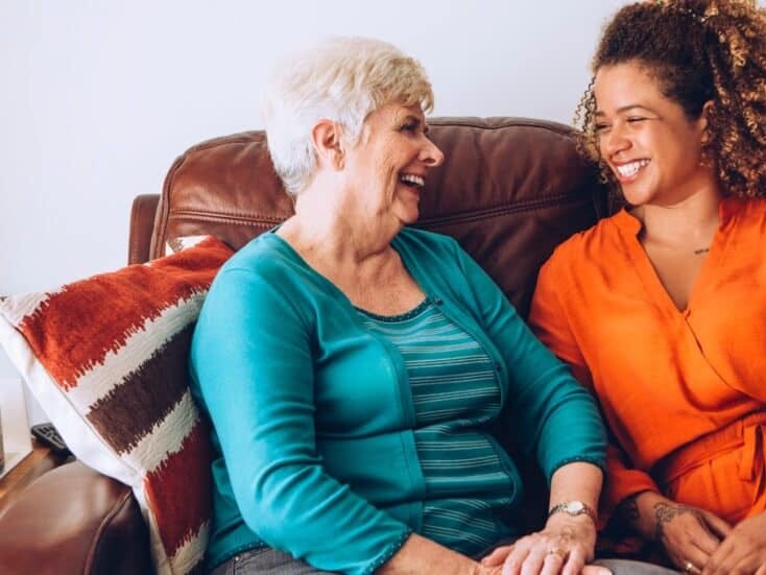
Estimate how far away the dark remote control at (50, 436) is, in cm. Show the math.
Edge pixels: (37, 424), (65, 454)
Actual size across the line of sight ≈ 7.9 cm
Size in the image = √((65 - 37)² + (454 - 424)²) = 41 px
Focal length ≈ 1070 px
Distance = focal length · actual size / size in the image = 1070 · 7.9 / 41 = 206.2 cm
